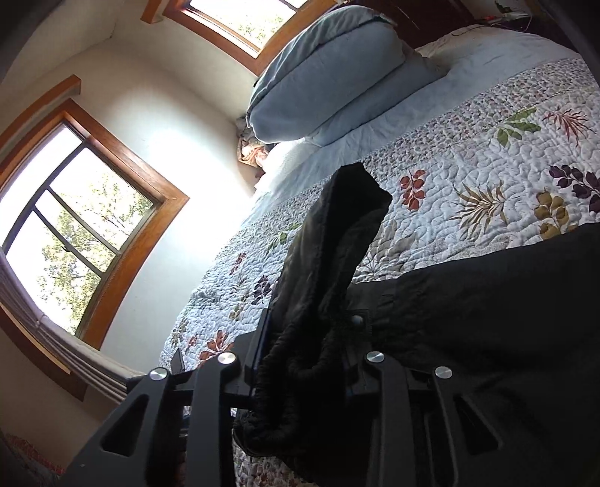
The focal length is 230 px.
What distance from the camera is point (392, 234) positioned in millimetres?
297

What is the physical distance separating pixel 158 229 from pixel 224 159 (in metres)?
0.924

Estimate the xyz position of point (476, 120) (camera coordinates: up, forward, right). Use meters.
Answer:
(0.226, 0.253, 0.298)

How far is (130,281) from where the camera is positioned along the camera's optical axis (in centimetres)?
129.6

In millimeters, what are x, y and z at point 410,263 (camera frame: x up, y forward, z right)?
(-10, 241, 124)

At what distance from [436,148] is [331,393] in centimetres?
40.1

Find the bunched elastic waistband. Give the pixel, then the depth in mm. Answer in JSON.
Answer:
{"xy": [300, 360], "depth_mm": 84}

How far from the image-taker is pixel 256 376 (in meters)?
0.071

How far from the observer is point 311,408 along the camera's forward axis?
0.076 meters

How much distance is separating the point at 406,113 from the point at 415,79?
0.524 ft

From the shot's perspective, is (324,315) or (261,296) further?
(261,296)

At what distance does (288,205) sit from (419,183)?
1.465ft

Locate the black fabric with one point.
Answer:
[338, 225]

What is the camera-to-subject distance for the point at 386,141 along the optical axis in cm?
48.5

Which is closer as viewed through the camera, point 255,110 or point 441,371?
point 441,371

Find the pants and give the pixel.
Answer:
[488, 307]

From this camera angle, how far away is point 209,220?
180.9 cm

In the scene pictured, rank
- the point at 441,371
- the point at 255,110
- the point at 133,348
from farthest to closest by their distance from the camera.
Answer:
the point at 133,348 → the point at 255,110 → the point at 441,371

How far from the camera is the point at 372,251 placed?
0.309 metres

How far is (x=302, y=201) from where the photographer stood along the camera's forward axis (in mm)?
628
